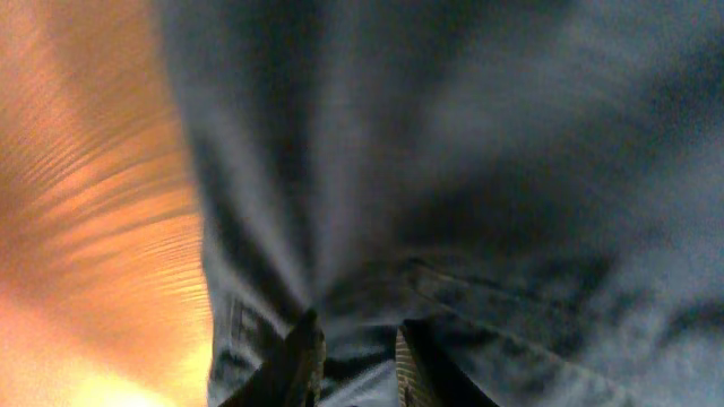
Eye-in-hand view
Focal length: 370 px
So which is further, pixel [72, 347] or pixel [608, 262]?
It's pixel [72, 347].
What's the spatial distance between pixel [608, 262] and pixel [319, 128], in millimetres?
Best guess: 71 millimeters.
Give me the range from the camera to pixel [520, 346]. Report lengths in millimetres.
I'd estimate 97 millimeters.
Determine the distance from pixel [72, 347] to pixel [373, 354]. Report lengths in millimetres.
Around 247 millimeters, point to point.
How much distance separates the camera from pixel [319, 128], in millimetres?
Looks like 86 millimeters.
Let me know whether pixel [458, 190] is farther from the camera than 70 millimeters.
Yes
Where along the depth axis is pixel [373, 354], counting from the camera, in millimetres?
114 millimeters or so.
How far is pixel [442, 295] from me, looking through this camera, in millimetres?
Estimated at 100 millimeters.
